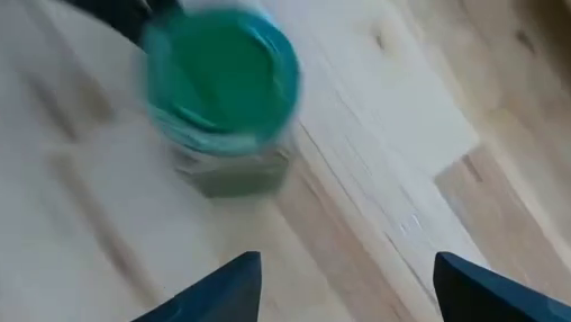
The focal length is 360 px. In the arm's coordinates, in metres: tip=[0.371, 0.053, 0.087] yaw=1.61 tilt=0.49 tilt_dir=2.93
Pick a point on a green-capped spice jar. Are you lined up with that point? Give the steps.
Green-capped spice jar: pixel (223, 65)
Going straight down, the gripper lands at: (312, 256)
Error right in the image ≈ -0.041 m
Error up in the image ≈ 0.070 m
Image right, in the arm's axes = (cos(yaw), sin(yaw)) = (cos(1.61), sin(1.61)) = (-0.039, 0.999)
Image up, in the arm's axes = (-sin(yaw), cos(yaw)) = (-0.999, -0.039)
Move = error right × image right + error up × image up = -0.041 × (-0.039, 0.999) + 0.070 × (-0.999, -0.039) = (-0.068, -0.044) m
New position = tip + move = (0.371, 0.053) + (-0.068, -0.044) = (0.303, 0.009) m
Length of the move = √((-0.068)² + (-0.044)²) = 0.081 m
Lined up (within 0.02 m)? 0.081 ≥ 0.02, so no
